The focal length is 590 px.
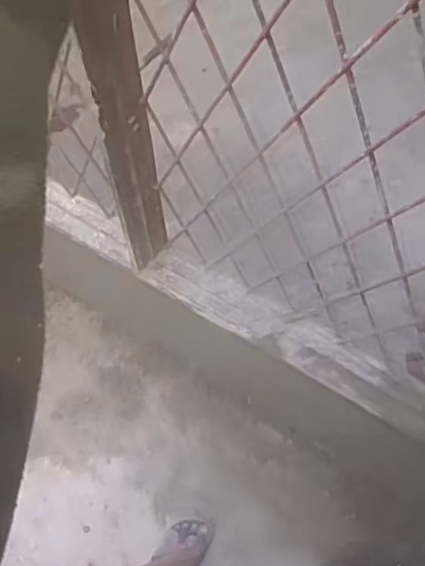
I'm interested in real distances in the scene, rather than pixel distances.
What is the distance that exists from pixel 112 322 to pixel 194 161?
82.9cm

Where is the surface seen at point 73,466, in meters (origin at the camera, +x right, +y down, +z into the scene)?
(-0.379, 0.500, 1.603)

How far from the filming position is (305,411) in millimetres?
1639

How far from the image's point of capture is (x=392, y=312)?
1.56 metres

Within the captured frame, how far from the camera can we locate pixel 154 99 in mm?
1032

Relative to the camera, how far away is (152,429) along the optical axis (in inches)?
65.33

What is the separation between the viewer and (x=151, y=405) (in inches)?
66.54

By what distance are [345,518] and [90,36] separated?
1.33 m

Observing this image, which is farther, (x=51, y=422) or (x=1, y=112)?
(x=51, y=422)

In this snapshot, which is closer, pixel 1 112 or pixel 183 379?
pixel 1 112

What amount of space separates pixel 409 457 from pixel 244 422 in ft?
1.46

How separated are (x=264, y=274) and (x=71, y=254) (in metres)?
0.78

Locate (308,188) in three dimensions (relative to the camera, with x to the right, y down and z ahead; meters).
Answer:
(0.154, -0.152, 0.956)

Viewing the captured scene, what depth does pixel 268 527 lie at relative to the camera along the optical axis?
1.57 m

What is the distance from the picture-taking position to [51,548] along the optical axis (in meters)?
1.50

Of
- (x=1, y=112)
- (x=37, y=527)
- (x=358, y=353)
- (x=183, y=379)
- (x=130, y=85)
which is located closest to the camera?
(x=1, y=112)

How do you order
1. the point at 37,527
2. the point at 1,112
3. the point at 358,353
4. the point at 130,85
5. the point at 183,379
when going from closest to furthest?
the point at 1,112, the point at 130,85, the point at 358,353, the point at 37,527, the point at 183,379

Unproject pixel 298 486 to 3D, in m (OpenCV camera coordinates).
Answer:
(0.236, 0.556, 1.610)

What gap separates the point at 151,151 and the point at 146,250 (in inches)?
9.91

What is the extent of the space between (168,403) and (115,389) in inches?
6.51

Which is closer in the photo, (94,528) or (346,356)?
(346,356)

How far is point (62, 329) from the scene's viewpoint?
1.79 meters

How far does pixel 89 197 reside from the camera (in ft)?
4.86
